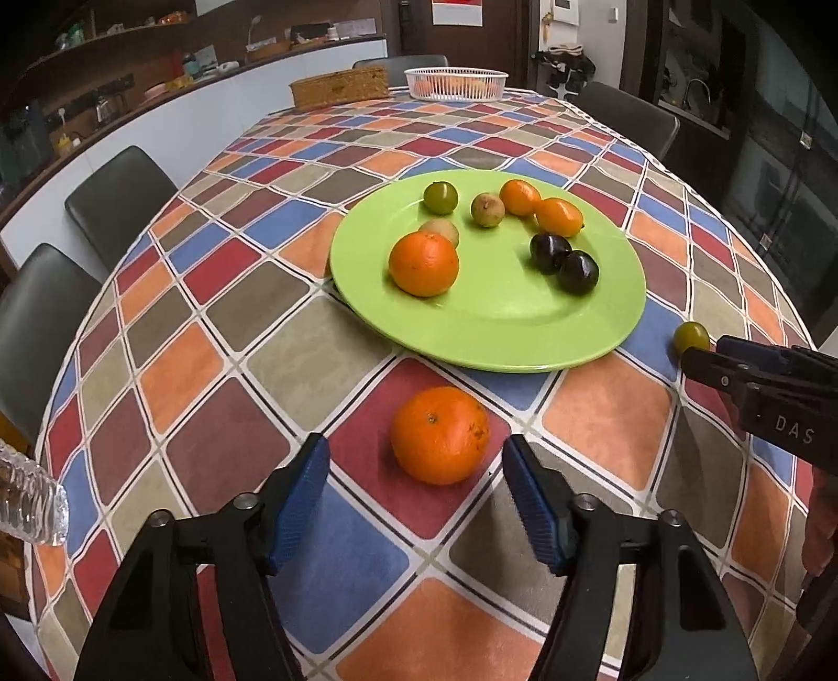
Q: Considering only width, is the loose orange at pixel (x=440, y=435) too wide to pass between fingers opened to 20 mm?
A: Yes
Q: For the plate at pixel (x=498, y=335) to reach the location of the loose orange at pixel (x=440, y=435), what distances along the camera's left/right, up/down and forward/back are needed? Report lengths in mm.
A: Left 33 mm, down 39 mm, back 43 mm
